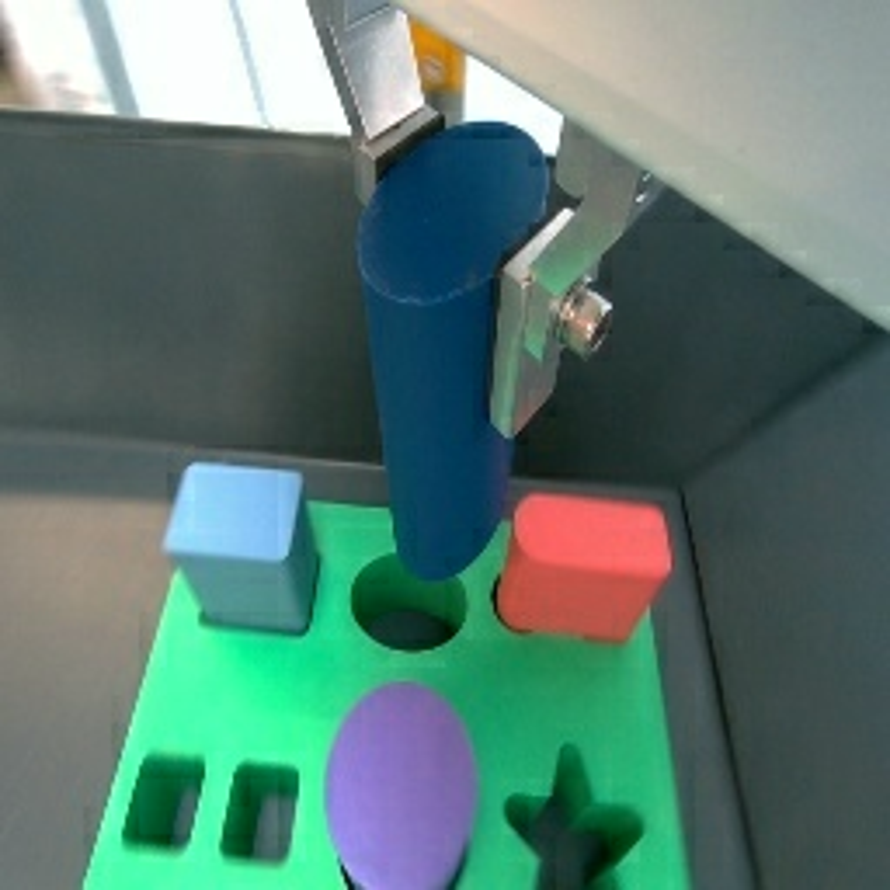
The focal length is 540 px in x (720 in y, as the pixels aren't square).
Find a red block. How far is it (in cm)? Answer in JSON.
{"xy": [589, 564], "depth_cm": 21.5}
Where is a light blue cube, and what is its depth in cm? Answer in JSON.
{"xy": [238, 547], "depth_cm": 21.1}
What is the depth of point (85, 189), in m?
0.270
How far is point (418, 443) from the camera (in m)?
0.140
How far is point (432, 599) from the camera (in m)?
0.294
